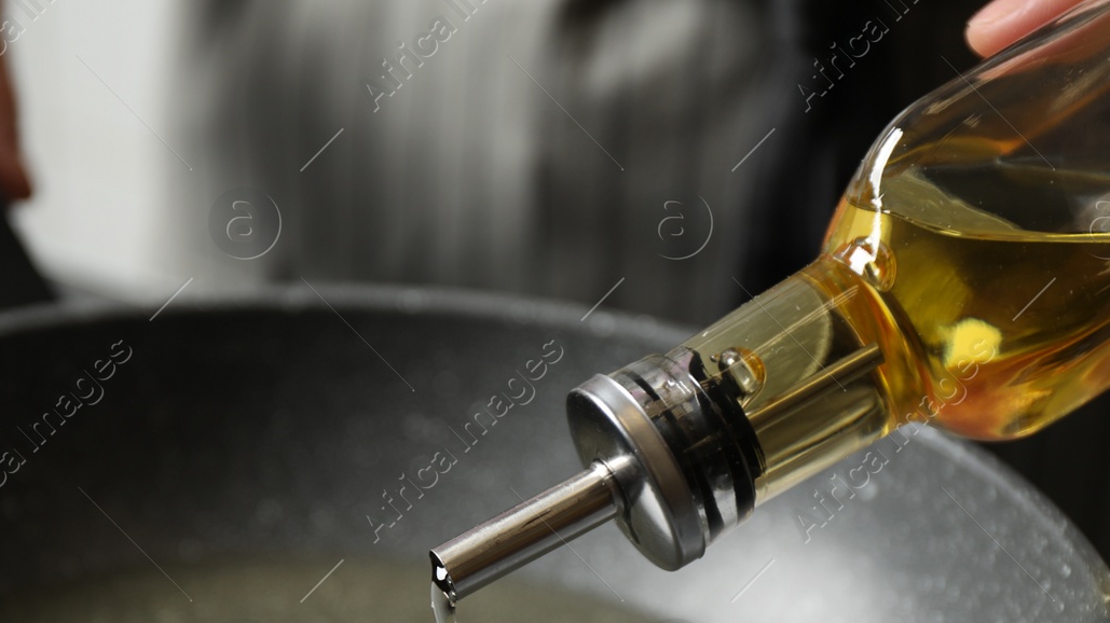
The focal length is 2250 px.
**Question:** the depth at the metal pour spout at (621, 476)? Round it. Write numbers in words.
**Answer:** Thirty-eight centimetres

**Question:** the depth at the spot at pixel (391, 138)? Round it. Write numbers in words.
**Answer:** Sixty-nine centimetres

**Question:** the depth at the spot at pixel (732, 484)? Round it. Write numbers in words.
**Answer:** Thirty-eight centimetres

**Question:** the depth at the spot at pixel (998, 357)? Round it. Write numbers in words.
**Answer:** Forty-one centimetres

